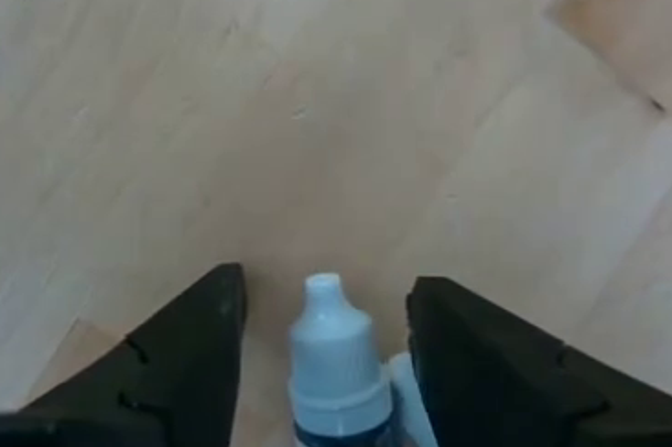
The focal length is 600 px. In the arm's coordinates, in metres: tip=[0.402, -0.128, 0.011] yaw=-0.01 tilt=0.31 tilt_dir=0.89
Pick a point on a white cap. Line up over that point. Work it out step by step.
White cap: pixel (339, 392)
Where the gripper would land: (329, 294)
Gap right in the image ≈ -0.001 m
Gap up in the image ≈ -0.014 m
Image right, in the arm's axes = (cos(yaw), sin(yaw)) = (cos(-0.01), sin(-0.01)) = (1.000, -0.010)
Image up, in the arm's axes = (-sin(yaw), cos(yaw)) = (0.010, 1.000)
Move = gap right * image right + gap up * image up = -0.001 * (1.000, -0.010) + (-0.014) * (0.010, 1.000) = (-0.001, -0.014) m
New position = tip + move = (0.402, -0.128) + (-0.001, -0.014) = (0.401, -0.142) m
Distance to move = sqrt((-0.001)^2 + (-0.014)^2) = 0.014 m
Lined up already (within 0.02 m)? 0.014 < 0.02, so yes
